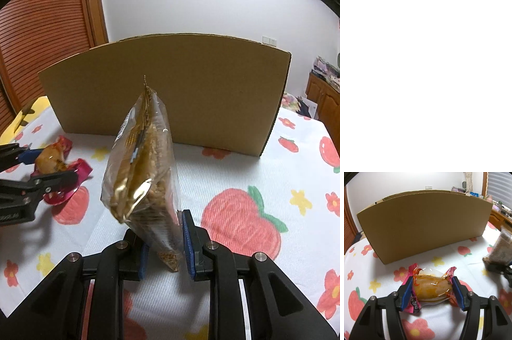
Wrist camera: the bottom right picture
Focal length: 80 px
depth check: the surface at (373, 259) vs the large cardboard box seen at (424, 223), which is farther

The surface at (373, 259) is further away.

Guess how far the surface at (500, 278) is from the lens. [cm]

It's roughly 11.6 cm from the lens.

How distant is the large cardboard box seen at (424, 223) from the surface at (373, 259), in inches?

Best guess: 6.1 in.

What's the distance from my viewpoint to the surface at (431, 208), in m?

Roughly 0.101 m from the viewpoint.

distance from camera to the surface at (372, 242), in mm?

About 104 mm.

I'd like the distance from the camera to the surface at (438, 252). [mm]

Roughly 174 mm from the viewpoint.

